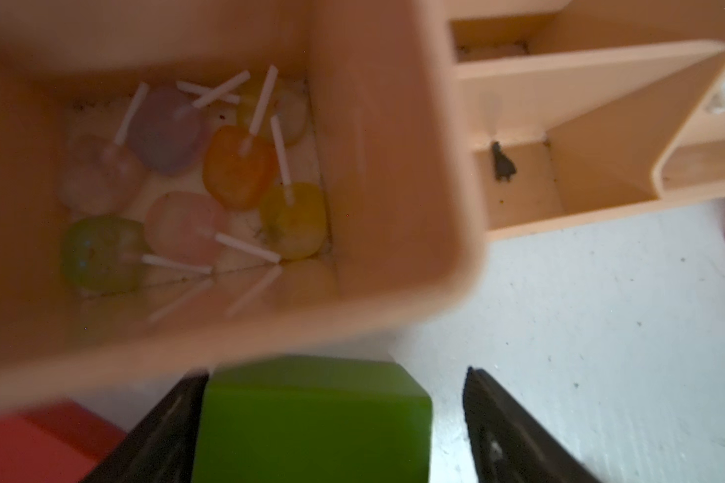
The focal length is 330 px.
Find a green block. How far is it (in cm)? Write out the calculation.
Pixel: (314, 427)
Edge pixels: (199, 429), (430, 429)
Span in pixels = 430 - 199 = 231 px
Physical span ≈ 5.7 cm
Distance = focal length * physical span / span in pixels = 330 * 5.7 / 231 = 8.1 cm
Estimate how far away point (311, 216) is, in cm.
10.5
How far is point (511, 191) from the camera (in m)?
0.110
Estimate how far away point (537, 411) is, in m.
0.122
